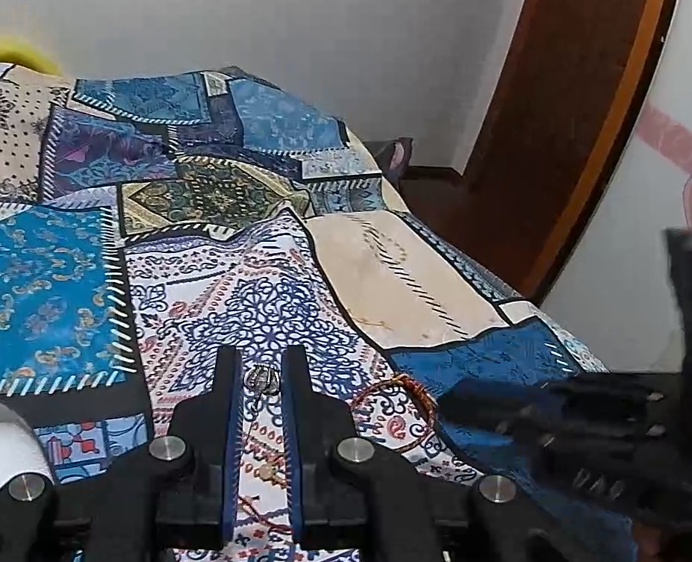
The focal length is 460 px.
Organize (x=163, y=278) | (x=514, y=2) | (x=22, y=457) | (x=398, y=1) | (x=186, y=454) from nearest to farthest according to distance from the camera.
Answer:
(x=186, y=454) → (x=22, y=457) → (x=163, y=278) → (x=398, y=1) → (x=514, y=2)

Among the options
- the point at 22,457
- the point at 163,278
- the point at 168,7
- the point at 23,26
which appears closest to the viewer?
the point at 22,457

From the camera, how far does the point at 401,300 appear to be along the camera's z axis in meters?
0.412

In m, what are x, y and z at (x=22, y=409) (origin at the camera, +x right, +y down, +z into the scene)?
(-0.201, 0.088, 0.232)

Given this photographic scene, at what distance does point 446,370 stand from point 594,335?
111.9 centimetres

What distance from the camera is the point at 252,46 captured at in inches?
56.76

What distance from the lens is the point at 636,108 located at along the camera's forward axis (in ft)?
3.348

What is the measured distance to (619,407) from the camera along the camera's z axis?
0.536 feet

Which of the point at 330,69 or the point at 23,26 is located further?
the point at 330,69

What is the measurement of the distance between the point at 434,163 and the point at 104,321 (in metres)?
2.238

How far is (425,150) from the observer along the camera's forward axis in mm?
2245

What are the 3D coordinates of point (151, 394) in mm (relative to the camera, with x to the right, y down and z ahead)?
(-124, 76, 273)

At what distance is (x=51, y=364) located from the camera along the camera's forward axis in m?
0.263

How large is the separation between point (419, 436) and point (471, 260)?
29.4cm

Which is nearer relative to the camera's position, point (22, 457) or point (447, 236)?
point (22, 457)

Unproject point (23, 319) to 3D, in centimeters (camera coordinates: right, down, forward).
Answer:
(-23.0, 3.2, 27.2)

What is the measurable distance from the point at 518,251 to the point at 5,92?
2004 millimetres

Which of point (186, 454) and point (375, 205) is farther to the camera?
point (375, 205)

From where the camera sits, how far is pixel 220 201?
520 mm

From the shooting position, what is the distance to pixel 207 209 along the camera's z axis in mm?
496

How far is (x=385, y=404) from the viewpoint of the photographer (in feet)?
0.926

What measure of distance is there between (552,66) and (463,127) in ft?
2.060

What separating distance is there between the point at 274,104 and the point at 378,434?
0.709 metres
